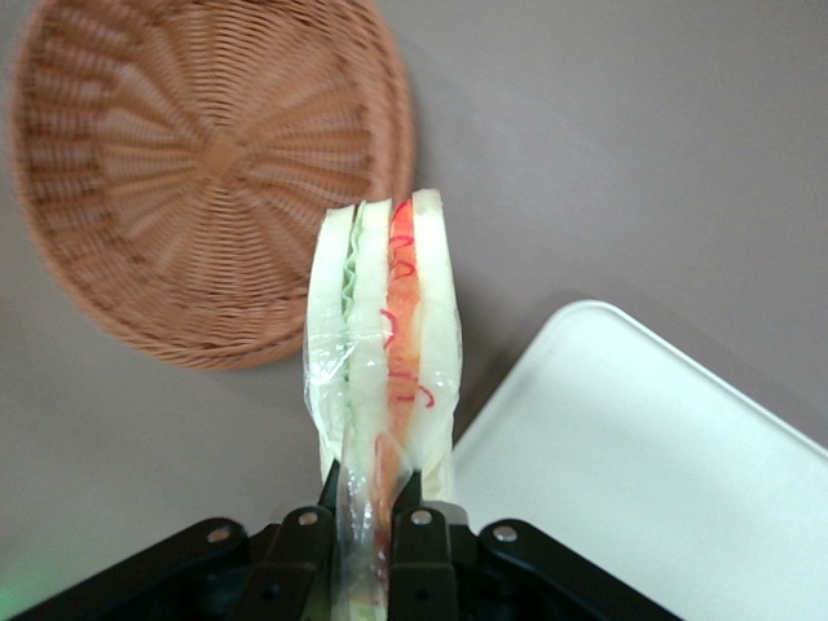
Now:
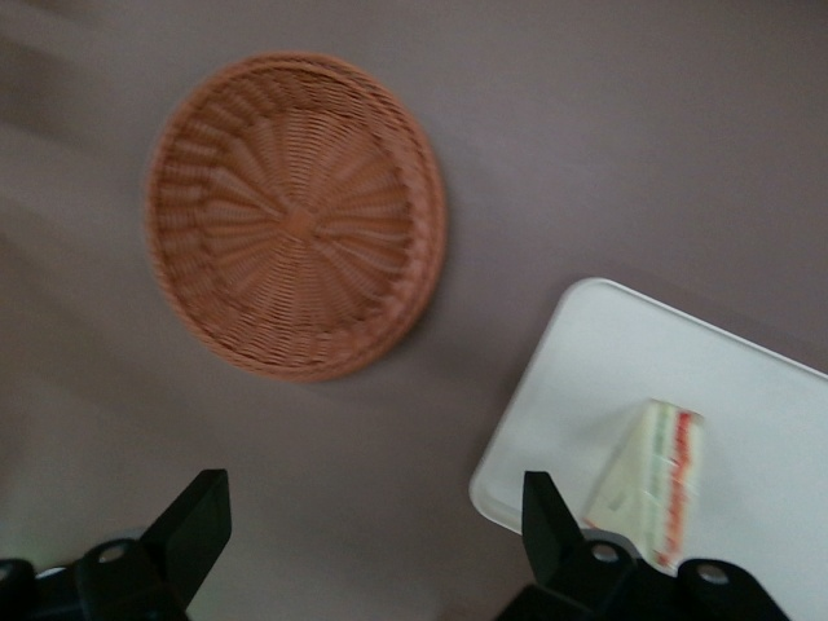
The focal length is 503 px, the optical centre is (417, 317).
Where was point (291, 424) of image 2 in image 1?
[179, 415]
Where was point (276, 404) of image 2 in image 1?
[163, 386]
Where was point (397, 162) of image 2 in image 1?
[362, 97]
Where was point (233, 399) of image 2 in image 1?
[110, 370]
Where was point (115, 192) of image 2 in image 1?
out of view
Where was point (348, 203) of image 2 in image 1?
[289, 142]
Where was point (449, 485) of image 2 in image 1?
hidden
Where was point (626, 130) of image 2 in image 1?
[673, 110]
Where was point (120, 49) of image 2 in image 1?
out of view
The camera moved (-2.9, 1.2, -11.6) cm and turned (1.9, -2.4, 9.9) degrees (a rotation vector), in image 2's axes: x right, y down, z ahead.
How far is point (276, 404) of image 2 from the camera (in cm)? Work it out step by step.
Same point in image 1: (163, 386)
Lens distortion: small
Without the rotation = (163, 386) rotated by (-1.9, 2.4, -9.9) degrees = (204, 442)
Shift in x = 204 - 276 = -72 px
Pixels from centre = 204 - 417 = -213 px
Depth = (focal length * move right - pixels from centre * move ahead) / shift = (503 * (-2.9) - (-213) * (-11.6)) / (-72) = (-1458.7 - 2470.8) / (-72) = -3929.5 / (-72) = 54.6 cm
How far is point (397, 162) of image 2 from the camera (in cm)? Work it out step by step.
Same point in image 1: (362, 97)
Lens distortion: small
Without the rotation = (362, 97) rotated by (-1.9, 2.4, -9.9) degrees = (349, 128)
Shift in x = 349 - 397 = -48 px
Pixels from centre = 349 - 417 = -68 px
Depth = (focal length * move right - pixels from centre * move ahead) / shift = (503 * (-2.9) - (-68) * (-11.6)) / (-48) = (-1458.7 - 788.8) / (-48) = -2247.5 / (-48) = 46.8 cm
